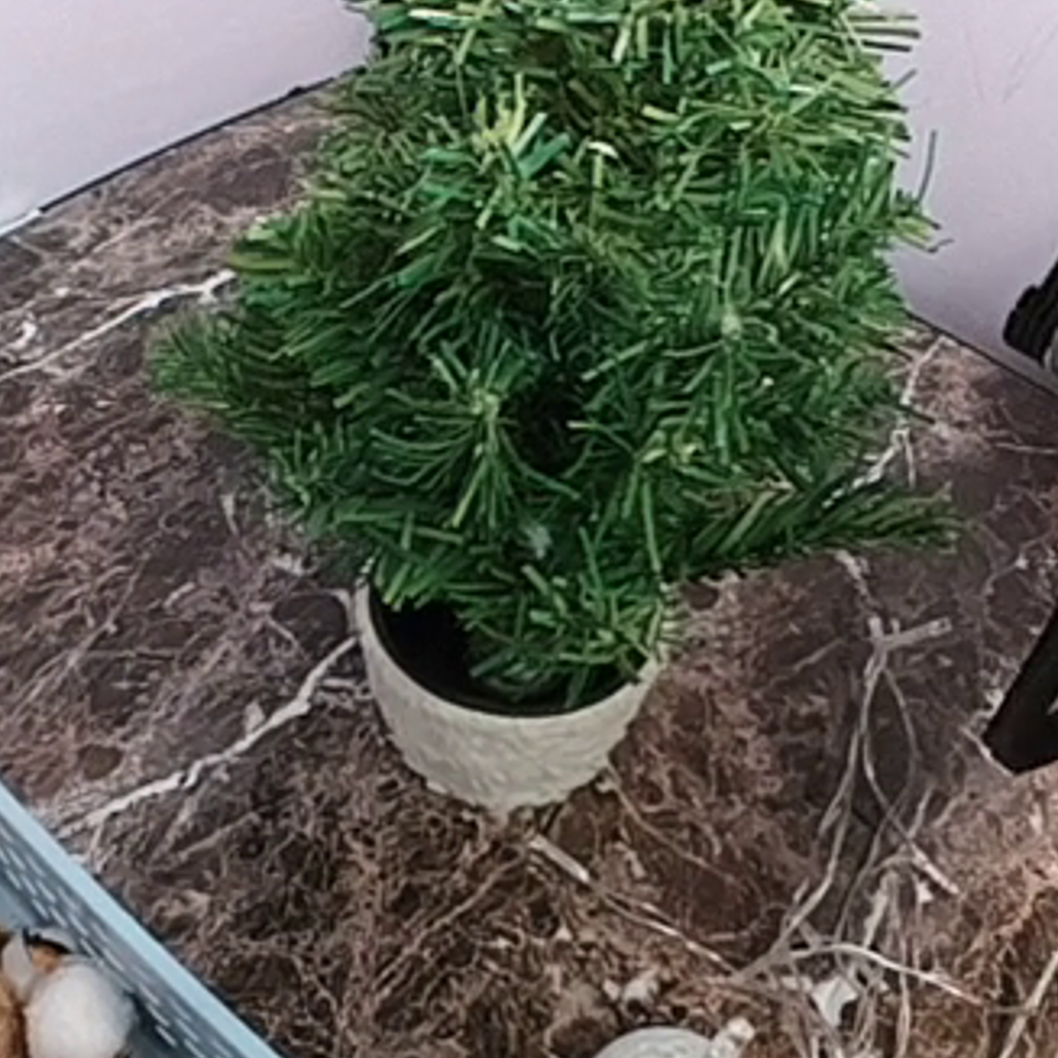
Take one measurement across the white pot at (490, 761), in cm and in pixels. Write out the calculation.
Actual size: about 8.3 cm
Edges: (370, 683), (609, 754)
Size in pixels = sqrt((609 - 370)^2 + (754 - 683)^2) = 249 px
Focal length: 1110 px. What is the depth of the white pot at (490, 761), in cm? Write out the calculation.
Depth = focal length * actual size / size in pixels = 1110 * 8.3 / 249 = 37.0 cm
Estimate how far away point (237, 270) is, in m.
0.22
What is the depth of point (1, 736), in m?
0.36
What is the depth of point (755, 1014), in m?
0.36
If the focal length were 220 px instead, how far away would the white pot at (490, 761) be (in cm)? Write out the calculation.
Depth = focal length * actual size / size in pixels = 220 * 8.3 / 249 = 7.3 cm
